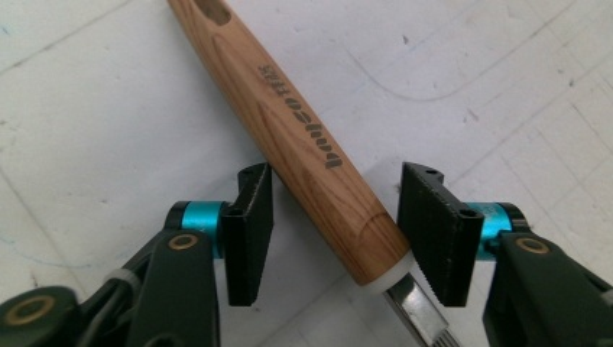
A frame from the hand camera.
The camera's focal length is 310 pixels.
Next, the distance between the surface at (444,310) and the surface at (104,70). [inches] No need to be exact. 6 in
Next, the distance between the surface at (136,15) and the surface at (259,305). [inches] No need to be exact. 4 in
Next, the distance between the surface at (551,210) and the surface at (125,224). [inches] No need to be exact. 6 in
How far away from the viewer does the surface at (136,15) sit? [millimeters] 112 mm
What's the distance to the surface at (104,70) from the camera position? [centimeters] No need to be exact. 11 cm
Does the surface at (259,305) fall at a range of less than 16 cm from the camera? yes
